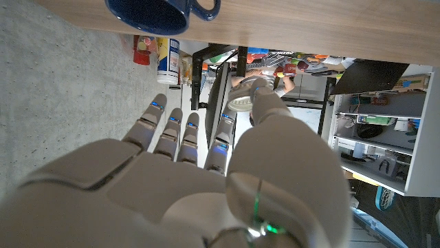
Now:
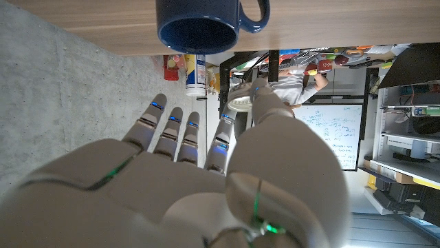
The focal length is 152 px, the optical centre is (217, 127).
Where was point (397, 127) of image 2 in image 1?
[345, 131]
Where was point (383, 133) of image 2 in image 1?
[335, 136]
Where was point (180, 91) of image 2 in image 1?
[152, 78]
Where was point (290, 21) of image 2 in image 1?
[253, 19]
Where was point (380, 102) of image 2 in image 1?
[335, 109]
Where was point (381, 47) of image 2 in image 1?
[334, 59]
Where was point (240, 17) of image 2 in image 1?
[191, 2]
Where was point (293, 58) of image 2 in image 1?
[263, 59]
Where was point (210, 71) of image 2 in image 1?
[185, 61]
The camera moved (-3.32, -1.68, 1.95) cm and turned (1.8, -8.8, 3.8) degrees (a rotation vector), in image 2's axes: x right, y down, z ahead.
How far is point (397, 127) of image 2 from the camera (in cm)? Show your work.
Same point in image 1: (345, 131)
Lens distortion: small
Without the rotation = (345, 131) rotated by (-1.8, 8.8, -3.8) degrees = (391, 126)
Disparity in x = 391 − 397 = -6 px, too small to triangulate
Depth ≈ 182.7 cm
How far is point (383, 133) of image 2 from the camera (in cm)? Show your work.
Same point in image 1: (335, 136)
Lens distortion: small
Without the rotation = (335, 136) rotated by (-1.8, 8.8, -3.8) degrees = (379, 133)
Disparity in x = 379 − 383 = -4 px, too small to triangulate
Depth ≈ 187.9 cm
